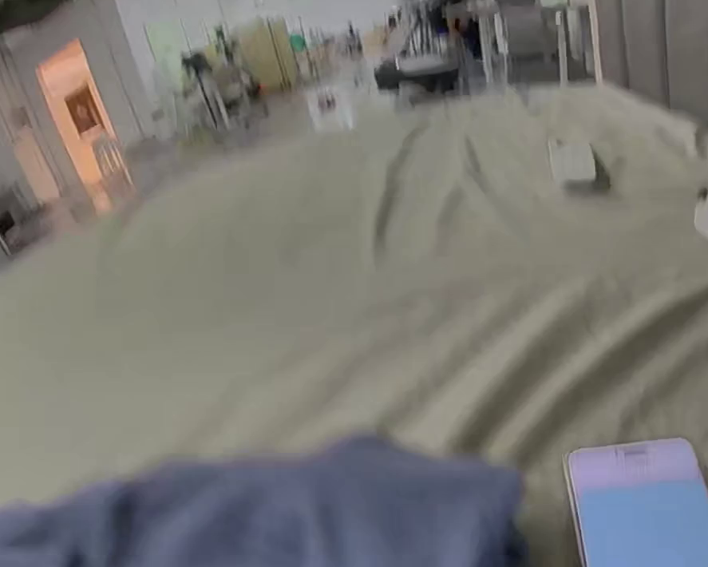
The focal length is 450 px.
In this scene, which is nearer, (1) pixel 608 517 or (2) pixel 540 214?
(1) pixel 608 517

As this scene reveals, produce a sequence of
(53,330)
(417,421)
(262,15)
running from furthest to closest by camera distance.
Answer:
(262,15) → (53,330) → (417,421)

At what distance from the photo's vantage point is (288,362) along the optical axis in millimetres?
341

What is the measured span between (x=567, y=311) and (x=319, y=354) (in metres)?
0.184

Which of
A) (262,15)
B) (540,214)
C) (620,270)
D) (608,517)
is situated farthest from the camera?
(262,15)

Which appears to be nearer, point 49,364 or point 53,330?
point 49,364

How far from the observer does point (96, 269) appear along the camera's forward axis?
739 millimetres

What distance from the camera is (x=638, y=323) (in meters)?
0.266

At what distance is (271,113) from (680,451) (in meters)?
5.922

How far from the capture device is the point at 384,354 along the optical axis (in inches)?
12.49

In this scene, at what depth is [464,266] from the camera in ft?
1.251

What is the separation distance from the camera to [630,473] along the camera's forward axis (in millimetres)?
181

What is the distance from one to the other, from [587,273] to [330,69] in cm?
747.7

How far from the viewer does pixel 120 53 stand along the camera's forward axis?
6062 mm

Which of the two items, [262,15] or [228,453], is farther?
[262,15]

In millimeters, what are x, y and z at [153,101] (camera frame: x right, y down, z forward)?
(-3103, -2922, 6452)

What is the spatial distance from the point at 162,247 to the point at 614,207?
619 millimetres

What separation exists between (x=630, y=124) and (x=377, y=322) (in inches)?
22.52

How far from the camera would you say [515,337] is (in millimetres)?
292

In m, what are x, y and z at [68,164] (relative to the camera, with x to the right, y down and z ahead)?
(-4.765, -2.232, 6.705)

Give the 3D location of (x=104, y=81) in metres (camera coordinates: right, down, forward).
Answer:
(-3.929, -3.359, 6.223)

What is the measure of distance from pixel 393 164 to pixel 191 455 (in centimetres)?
50.1

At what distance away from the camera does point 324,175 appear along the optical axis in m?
0.710
